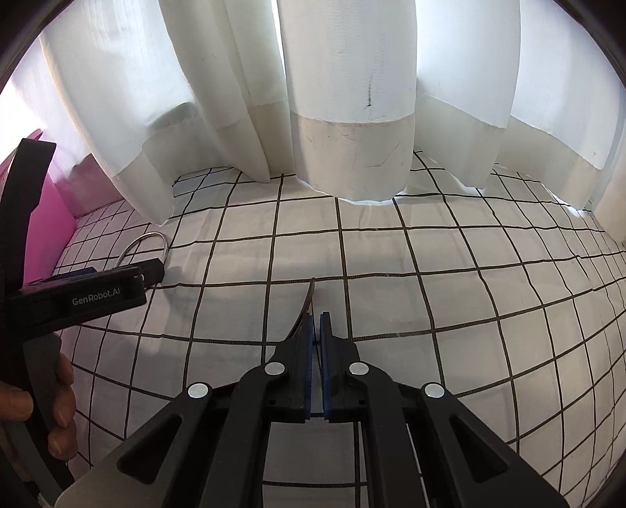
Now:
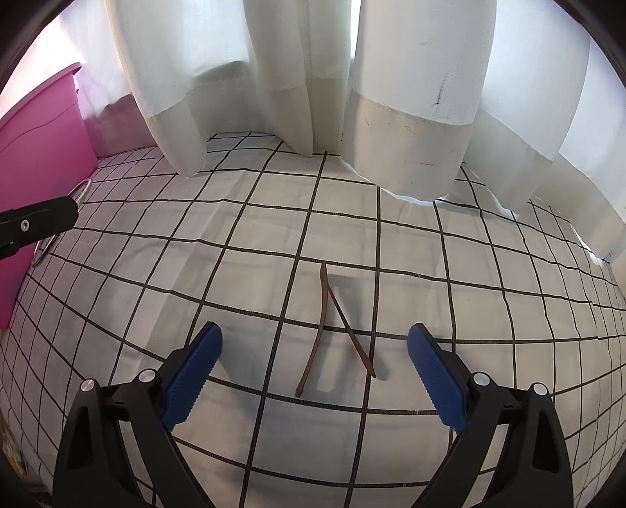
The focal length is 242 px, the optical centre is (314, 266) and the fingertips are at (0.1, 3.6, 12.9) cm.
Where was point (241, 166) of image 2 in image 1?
[206, 205]
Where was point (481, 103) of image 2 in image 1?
[422, 89]
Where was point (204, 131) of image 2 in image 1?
[167, 176]
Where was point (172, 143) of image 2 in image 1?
[139, 196]
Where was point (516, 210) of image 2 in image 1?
[480, 185]
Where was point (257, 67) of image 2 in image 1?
[201, 107]
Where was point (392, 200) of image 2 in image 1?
[351, 207]
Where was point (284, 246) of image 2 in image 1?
[255, 274]
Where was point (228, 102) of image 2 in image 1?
[183, 144]
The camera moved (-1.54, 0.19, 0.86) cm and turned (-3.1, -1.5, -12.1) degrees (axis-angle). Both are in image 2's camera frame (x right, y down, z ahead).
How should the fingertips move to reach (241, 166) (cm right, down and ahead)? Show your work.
Same point in image 1: (206, 205)
Lens distortion: too large to triangulate
Depth ≈ 19.2 cm
Right of the camera ≈ -6.4 cm
Down from the camera ≈ -8.8 cm
From the fingertips = (right, down, depth) − fingertips = (-6.4, -8.8, 19.2) − (0.1, 3.6, 12.9) = (-6.5, -12.4, 6.3) cm
Is that point where the fingertips would close? no
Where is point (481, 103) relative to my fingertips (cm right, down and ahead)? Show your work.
Same point in image 1: (422, 89)
Lens distortion: too large to triangulate
Depth ≈ 15.0 cm
Right of the camera ≈ 16.2 cm
Down from the camera ≈ -15.9 cm
From the fingertips = (right, down, depth) − fingertips = (16.2, -15.9, 15.0) − (0.1, 3.6, 12.9) = (16.1, -19.5, 2.1) cm
Is that point where the fingertips would close? no
